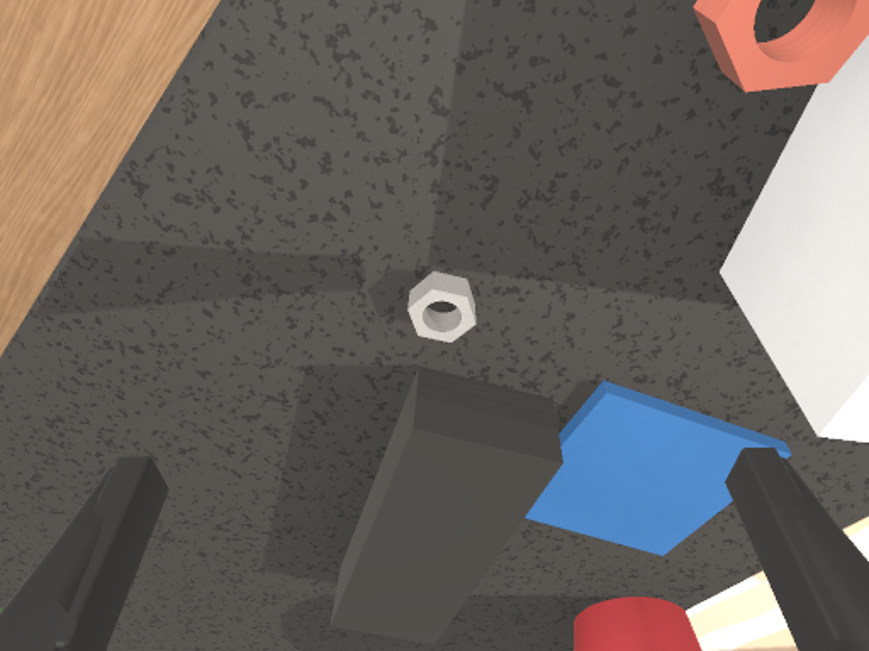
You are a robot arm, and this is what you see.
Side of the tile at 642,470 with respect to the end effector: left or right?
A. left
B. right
B.
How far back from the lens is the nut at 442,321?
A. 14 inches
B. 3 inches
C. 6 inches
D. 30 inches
C.
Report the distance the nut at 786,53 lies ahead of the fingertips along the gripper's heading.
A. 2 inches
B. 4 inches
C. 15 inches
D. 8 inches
A.
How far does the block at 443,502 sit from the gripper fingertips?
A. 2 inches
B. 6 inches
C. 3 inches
C.
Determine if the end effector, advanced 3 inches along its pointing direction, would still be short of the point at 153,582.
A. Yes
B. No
B.
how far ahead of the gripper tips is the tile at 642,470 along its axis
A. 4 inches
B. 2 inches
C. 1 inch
B.
